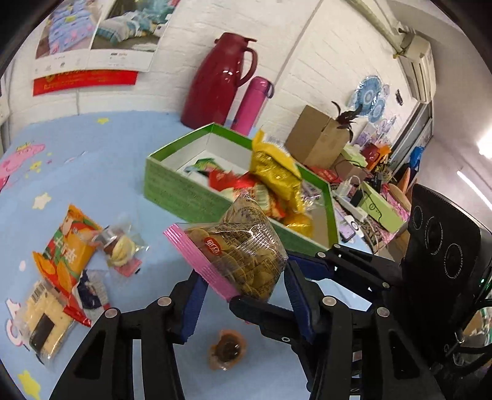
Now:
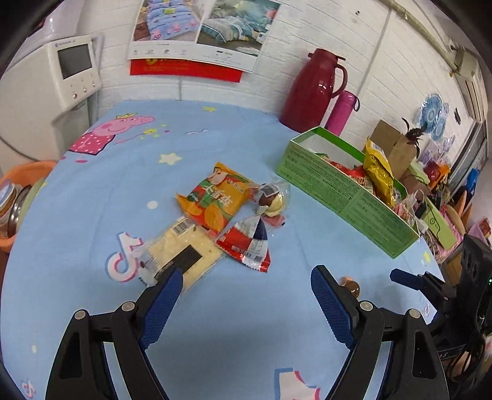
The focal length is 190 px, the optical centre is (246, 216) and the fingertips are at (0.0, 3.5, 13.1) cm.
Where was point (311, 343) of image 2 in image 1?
out of view
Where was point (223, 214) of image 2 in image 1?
[69, 273]
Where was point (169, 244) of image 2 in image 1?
[30, 313]
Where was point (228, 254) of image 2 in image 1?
[76, 319]
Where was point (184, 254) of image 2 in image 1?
[41, 323]
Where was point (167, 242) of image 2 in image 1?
[29, 312]
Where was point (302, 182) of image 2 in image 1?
[171, 205]
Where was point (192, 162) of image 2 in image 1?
[57, 203]
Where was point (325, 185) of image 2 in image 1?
[196, 208]
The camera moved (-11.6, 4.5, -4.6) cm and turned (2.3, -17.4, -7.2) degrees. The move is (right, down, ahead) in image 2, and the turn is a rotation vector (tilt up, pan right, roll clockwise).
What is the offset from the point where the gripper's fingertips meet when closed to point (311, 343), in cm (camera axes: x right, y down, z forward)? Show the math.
Same point in image 1: out of view, so can't triangulate
Estimated depth ≈ 14.9 cm
Right of the camera ≈ 6.4 cm
Down from the camera ≈ 12.6 cm
From the fingertips = (right, down, depth) - fingertips = (6.4, 12.6, 14.9) - (0.0, 3.5, 13.1) = (6.4, 9.1, 1.8) cm
Would closing now pinch that exact spot? no
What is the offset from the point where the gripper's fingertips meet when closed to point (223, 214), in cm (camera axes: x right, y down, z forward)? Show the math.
Same point in image 1: (69, 273)
Lens distortion: too large to triangulate
Estimated depth ≈ 21.5 cm
Right of the camera = (x - centre x) * depth / focal length = (223 - 246) * 21.5 / 190 = -2.6 cm
Down from the camera = (y - centre y) * depth / focal length = (214 - 216) * 21.5 / 190 = -0.2 cm
From the fingertips = (right, down, depth) - fingertips = (-2.6, -0.2, 21.5) - (0.0, 3.5, 13.1) = (-2.6, -3.7, 8.4) cm
Would closing now pinch that exact spot? no
